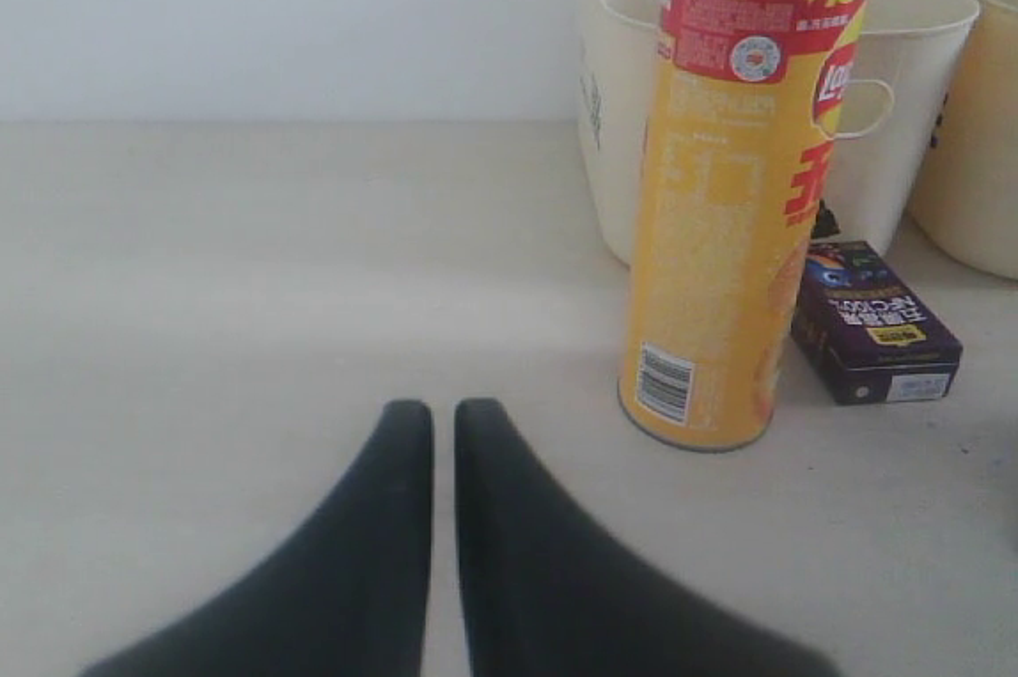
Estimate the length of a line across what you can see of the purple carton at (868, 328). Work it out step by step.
Actual span ≈ 5.6 cm
Edge pixels: (820, 375), (909, 291)
Apparent span = sqrt((909 - 820)^2 + (375 - 291)^2) = 122 px
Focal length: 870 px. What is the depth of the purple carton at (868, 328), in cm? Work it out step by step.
Depth = focal length * actual span / apparent span = 870 * 5.6 / 122 = 39.9 cm
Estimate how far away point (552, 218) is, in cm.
54.2
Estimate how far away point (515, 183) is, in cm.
58.6
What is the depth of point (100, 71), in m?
0.67
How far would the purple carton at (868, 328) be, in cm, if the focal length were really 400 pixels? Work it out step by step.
Depth = focal length * actual span / apparent span = 400 * 5.6 / 122 = 18.4 cm
